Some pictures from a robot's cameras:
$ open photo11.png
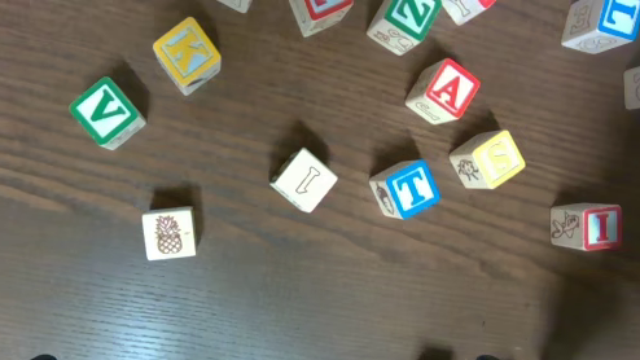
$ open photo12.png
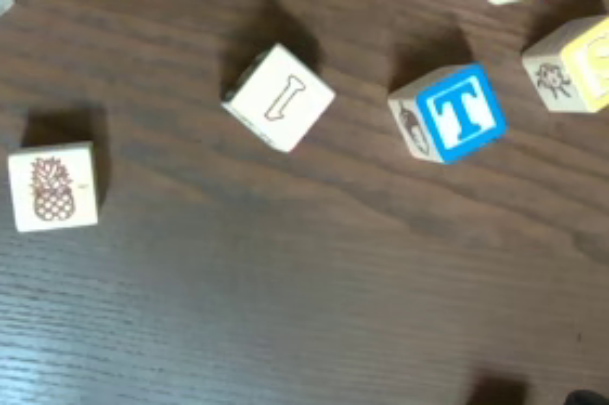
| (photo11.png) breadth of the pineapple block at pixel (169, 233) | 3.1 cm |
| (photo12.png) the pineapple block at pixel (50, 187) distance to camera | 26.1 cm |
